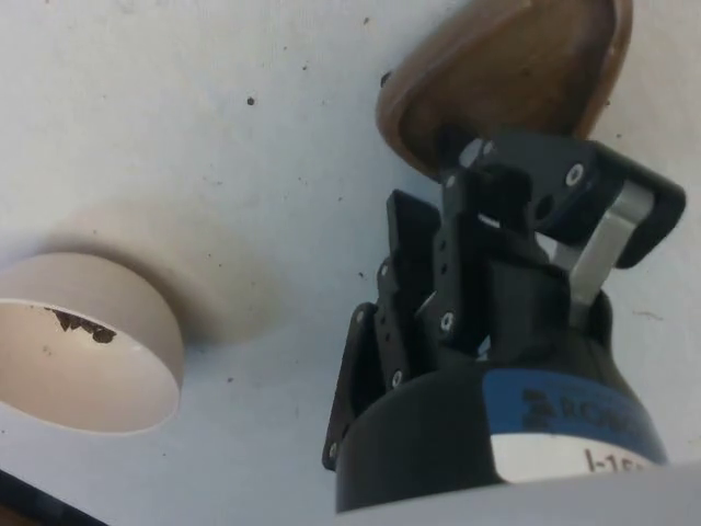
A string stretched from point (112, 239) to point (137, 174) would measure 2.0in.
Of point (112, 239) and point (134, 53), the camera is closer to point (134, 53).
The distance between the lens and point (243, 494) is 22.2in.
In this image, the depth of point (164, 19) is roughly 9.9in.
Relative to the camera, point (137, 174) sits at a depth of 12.2in.
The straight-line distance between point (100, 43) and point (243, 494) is 16.1in.
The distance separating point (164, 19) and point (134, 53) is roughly 0.8in.
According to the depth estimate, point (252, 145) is 11.4in from the camera.
